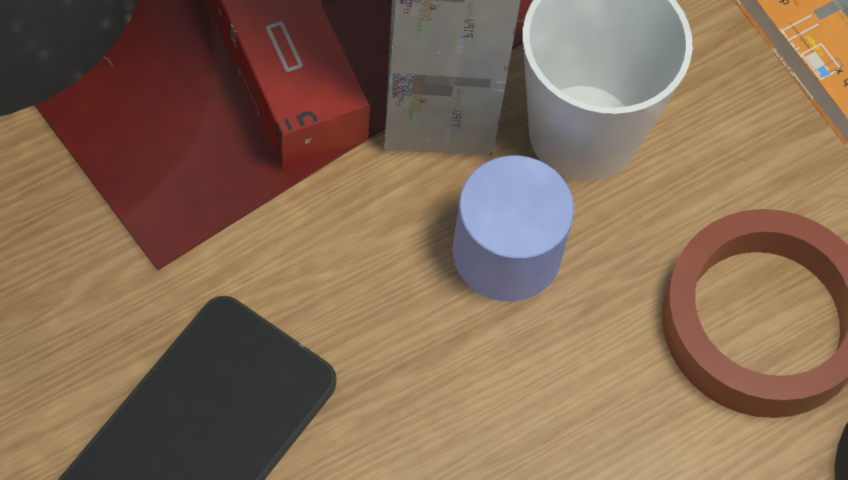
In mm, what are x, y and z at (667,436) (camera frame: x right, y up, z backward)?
(117, -94, -1016)

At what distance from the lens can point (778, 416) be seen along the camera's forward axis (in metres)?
1.021

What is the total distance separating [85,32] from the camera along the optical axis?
104.8 cm

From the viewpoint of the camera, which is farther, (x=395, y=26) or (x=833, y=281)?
(x=833, y=281)

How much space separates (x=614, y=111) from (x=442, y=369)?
0.152 metres

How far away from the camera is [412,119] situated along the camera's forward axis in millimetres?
1041

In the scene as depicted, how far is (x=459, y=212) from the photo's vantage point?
1.007 meters

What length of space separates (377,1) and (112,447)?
0.917 ft

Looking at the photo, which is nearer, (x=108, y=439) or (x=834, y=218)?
(x=108, y=439)

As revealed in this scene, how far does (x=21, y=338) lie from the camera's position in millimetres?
1020

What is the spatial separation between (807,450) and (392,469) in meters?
0.200

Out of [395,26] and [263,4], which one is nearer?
[395,26]

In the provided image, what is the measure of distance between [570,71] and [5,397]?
12.82 inches

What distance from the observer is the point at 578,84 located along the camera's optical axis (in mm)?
1090

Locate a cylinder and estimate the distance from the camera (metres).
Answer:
[512, 228], 1.001 metres

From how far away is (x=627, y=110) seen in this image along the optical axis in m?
0.984

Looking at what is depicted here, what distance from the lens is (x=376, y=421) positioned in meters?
1.011

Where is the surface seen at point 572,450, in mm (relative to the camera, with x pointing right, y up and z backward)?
(71, -100, -1010)
